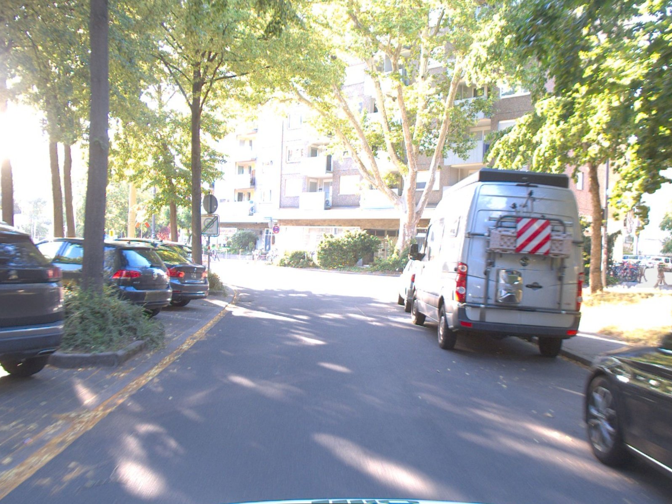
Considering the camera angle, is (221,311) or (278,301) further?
(278,301)

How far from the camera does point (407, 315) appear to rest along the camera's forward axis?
16.7 meters

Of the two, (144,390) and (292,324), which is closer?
(144,390)

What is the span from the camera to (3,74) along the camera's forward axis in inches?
551

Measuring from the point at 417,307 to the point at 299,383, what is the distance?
24.5ft

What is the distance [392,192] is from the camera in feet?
162

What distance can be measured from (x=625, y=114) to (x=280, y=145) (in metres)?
53.0

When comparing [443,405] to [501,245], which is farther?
[501,245]

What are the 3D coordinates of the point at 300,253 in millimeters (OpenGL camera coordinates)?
(-2459, -99, -46557)

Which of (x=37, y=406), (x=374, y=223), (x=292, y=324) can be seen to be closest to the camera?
(x=37, y=406)

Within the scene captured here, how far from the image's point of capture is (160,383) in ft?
25.1

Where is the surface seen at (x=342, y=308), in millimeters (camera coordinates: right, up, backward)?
(186, -1405, -17773)

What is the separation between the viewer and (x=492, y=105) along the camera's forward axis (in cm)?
3973

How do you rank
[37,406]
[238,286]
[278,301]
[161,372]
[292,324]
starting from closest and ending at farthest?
[37,406]
[161,372]
[292,324]
[278,301]
[238,286]

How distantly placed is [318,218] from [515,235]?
44.3 metres

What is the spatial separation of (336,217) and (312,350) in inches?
1665

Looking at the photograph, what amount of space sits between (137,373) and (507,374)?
4736mm

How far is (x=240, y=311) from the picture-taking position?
16552mm

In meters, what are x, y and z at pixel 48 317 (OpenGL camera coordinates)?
(-2.89, -0.63, -6.80)

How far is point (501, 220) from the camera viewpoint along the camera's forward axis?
9.94 meters

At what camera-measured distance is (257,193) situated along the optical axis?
2795 inches

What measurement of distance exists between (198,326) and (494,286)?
5667 millimetres

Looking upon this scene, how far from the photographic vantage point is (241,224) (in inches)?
2866
